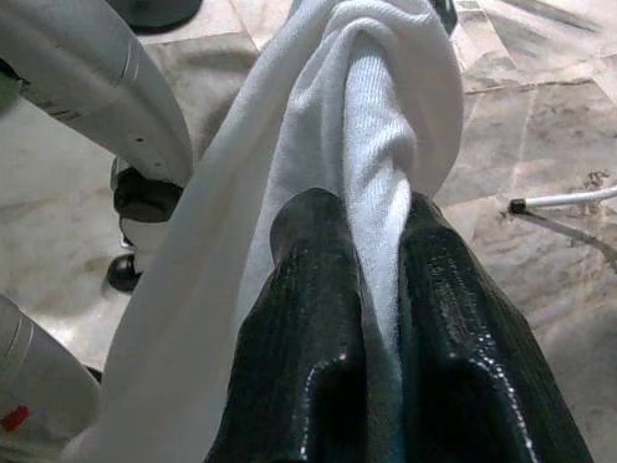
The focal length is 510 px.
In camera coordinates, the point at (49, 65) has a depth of 337 mm.
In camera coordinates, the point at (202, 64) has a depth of 1144 mm.
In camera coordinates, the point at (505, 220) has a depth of 1082 mm.
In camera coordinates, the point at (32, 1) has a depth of 307 mm.
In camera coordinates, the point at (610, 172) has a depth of 1223 mm.
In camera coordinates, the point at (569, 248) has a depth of 1083 mm.
